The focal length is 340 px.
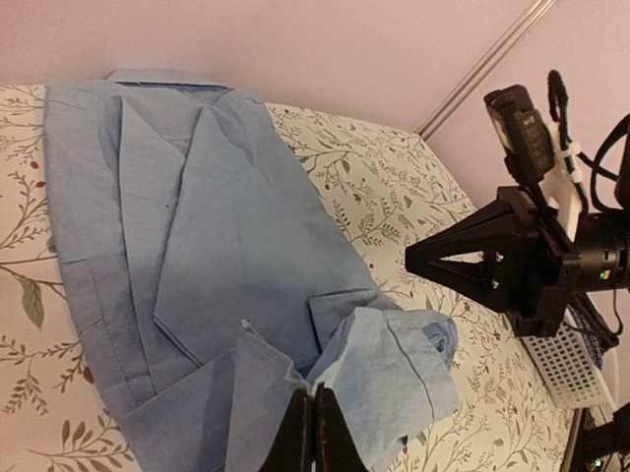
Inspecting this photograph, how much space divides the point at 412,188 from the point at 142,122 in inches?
16.94

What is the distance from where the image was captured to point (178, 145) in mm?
290

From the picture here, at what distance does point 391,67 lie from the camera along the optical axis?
54.6 cm

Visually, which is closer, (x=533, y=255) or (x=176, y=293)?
(x=533, y=255)

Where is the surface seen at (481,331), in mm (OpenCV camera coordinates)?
(235, 138, 409)

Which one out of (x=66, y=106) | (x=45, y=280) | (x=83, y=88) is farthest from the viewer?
(x=83, y=88)

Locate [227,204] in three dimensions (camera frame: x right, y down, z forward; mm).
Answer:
(-72, -24, 282)

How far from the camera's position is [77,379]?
0.15 meters

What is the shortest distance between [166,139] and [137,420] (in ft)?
0.78

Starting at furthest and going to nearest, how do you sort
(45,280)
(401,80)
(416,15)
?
(401,80) → (416,15) → (45,280)

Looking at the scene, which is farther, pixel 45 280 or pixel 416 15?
pixel 416 15

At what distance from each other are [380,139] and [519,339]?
1.427 feet

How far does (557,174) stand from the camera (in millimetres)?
163

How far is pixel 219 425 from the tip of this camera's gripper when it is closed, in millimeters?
115

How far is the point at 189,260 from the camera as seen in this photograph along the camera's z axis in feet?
0.77

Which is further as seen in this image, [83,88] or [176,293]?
[83,88]

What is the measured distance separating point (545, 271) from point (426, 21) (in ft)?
1.64

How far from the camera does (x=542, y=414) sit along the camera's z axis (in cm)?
37.8

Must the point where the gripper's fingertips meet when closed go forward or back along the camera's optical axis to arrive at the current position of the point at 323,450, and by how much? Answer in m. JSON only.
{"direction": "back", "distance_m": 0.032}

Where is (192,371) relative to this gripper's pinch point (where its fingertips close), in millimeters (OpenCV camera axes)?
(-76, 37, 97)

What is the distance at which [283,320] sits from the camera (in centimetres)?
24.4

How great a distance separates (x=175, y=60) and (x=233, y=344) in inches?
13.01

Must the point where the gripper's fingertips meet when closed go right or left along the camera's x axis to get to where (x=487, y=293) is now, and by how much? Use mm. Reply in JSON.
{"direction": "right", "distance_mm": 118}

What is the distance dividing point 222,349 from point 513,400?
393 mm

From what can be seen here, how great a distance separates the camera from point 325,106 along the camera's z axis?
0.56 m

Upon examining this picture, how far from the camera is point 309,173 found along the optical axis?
408 millimetres

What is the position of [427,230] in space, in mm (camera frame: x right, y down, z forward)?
(175, -2, 487)
